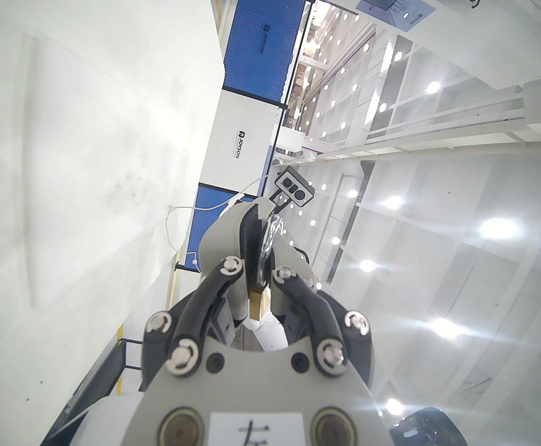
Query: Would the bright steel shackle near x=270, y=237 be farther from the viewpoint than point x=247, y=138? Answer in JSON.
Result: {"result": false}
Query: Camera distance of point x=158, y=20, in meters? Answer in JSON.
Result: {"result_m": 0.204}
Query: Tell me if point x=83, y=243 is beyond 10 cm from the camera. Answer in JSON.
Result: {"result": true}
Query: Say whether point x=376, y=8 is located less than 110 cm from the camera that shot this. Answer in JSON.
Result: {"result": false}
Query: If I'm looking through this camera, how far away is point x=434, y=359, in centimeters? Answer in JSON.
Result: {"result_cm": 326.9}
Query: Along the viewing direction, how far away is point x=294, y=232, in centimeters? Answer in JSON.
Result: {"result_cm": 678.4}
